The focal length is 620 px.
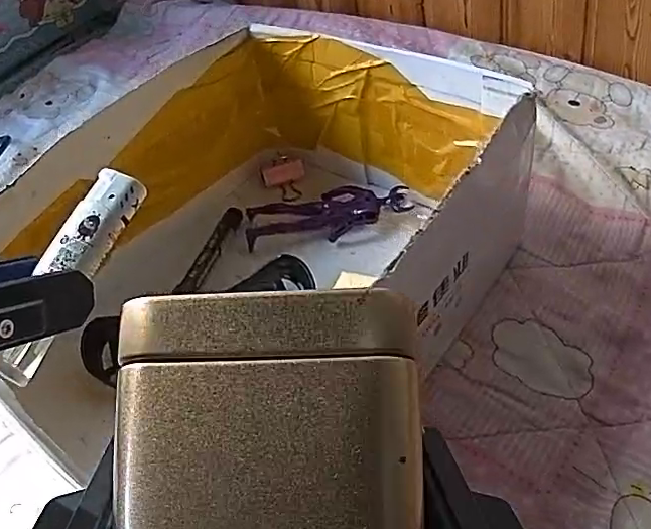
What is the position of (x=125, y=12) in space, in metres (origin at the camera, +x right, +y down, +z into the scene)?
(-0.270, -0.351, 0.776)

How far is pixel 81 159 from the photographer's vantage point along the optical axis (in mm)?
363

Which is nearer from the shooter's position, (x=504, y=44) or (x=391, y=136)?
(x=391, y=136)

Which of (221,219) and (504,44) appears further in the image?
(504,44)

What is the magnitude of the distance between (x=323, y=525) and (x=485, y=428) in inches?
10.03

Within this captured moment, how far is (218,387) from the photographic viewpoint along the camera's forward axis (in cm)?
8.7

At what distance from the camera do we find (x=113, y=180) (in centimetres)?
20.7

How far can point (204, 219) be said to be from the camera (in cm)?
45.8

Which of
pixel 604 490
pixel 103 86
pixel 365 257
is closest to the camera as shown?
pixel 604 490

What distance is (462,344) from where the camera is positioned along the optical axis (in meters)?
0.357

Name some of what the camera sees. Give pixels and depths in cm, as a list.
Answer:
- box (479, 212): 29.8 cm
- bottle (102, 223): 19.9 cm
- gold tin (266, 454): 8.4 cm

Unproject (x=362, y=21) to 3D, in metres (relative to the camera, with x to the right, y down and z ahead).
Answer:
(0.044, -0.268, 0.650)

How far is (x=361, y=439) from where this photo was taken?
8.4 centimetres

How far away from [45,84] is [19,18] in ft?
0.534

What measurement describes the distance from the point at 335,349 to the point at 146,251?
366mm

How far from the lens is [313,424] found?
3.34 inches

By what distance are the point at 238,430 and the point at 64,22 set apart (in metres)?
0.902

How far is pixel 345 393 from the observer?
3.38 inches
